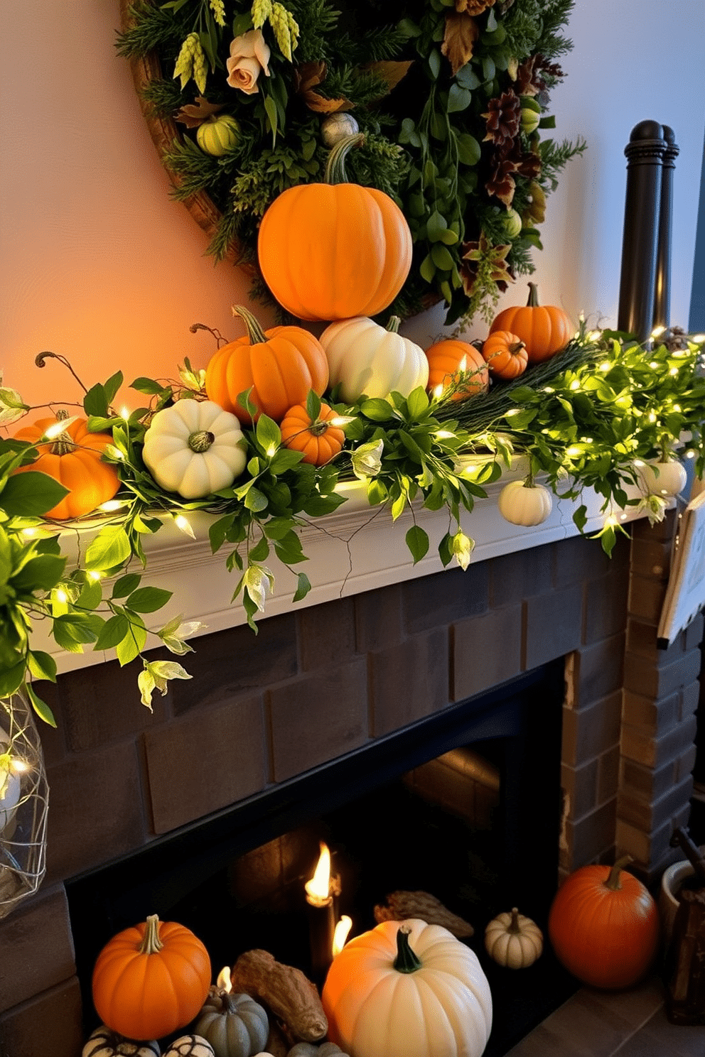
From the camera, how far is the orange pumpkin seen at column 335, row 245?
about 4.5 ft
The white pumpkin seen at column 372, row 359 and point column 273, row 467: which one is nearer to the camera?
point column 273, row 467
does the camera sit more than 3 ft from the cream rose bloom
yes
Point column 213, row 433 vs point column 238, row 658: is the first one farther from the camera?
no
